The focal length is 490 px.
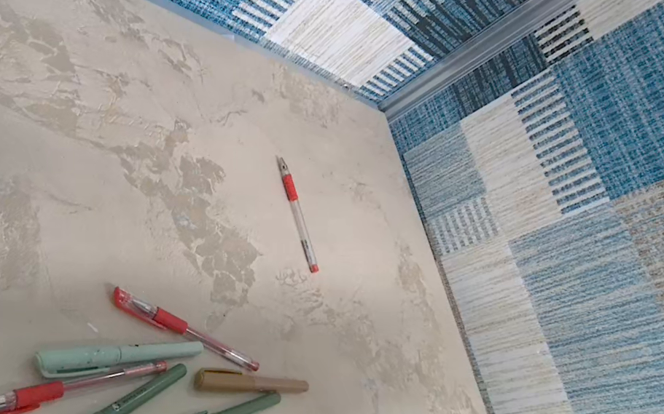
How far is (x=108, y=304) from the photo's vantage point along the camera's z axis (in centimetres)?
33.2

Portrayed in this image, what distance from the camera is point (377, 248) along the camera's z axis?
2.359 ft

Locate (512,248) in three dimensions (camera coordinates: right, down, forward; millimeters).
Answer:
(280, 68, 869)

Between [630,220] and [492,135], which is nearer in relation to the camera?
[630,220]

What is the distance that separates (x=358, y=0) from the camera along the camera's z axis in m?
0.73

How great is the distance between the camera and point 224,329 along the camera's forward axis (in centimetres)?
41.6

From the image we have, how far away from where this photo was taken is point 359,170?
777 millimetres

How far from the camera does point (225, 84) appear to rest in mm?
572

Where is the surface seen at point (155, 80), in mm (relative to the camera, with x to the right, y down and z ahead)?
(-177, -117, 477)

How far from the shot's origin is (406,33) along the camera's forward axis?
32.96 inches

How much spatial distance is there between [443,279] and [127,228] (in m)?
0.64

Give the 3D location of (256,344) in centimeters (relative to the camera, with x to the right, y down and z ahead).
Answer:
(-7.2, 12.0, 44.3)

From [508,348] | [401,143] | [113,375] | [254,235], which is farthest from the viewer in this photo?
[401,143]

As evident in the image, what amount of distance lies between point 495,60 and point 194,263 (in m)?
0.68

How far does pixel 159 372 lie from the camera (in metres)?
0.34

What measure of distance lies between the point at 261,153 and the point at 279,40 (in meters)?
0.23

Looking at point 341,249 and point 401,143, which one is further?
point 401,143

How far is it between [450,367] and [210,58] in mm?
528

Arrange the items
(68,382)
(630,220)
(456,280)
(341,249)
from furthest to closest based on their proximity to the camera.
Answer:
(456,280)
(630,220)
(341,249)
(68,382)

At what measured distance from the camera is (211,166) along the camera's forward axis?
492 millimetres

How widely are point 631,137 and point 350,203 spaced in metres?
0.41

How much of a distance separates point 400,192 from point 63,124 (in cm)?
59.5

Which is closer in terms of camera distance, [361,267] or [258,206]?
[258,206]
